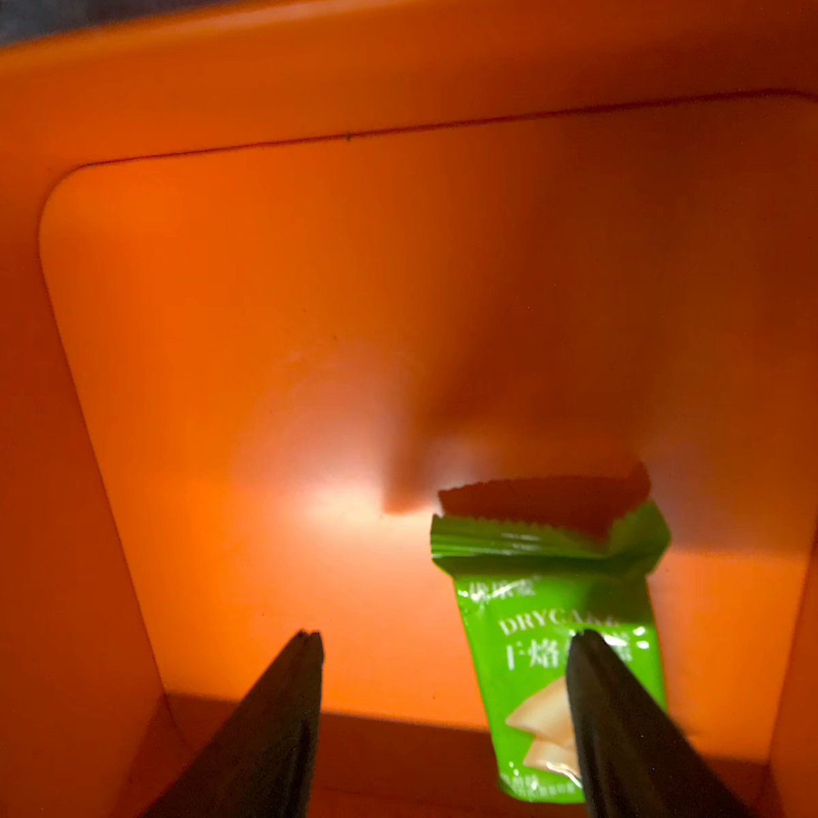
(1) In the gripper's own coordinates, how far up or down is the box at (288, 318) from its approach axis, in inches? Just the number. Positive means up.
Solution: 2.2
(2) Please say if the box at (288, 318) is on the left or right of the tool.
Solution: left
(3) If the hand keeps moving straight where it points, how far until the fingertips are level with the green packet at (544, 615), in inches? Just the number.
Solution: 0.5
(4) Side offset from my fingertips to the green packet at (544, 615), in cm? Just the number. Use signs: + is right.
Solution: 2.4
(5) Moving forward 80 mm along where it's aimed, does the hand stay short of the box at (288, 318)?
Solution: No.
